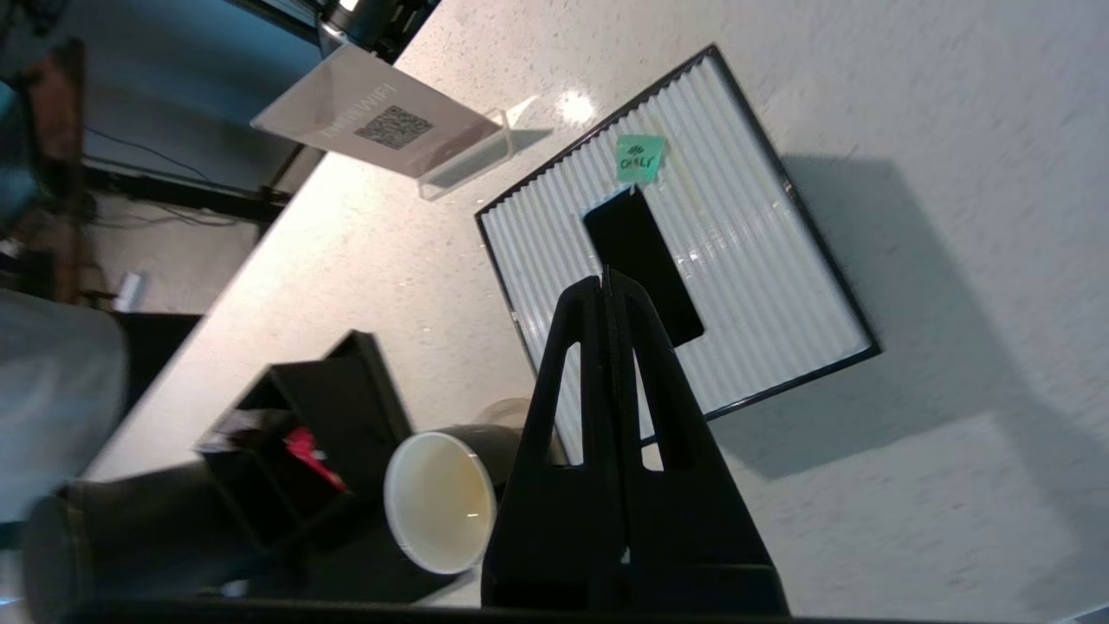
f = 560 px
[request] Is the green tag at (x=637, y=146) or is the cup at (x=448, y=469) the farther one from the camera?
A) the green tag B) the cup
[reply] B
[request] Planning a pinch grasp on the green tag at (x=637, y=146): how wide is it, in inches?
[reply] 0.7 inches
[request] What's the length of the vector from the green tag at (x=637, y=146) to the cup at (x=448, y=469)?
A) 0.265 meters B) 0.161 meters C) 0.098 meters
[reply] A
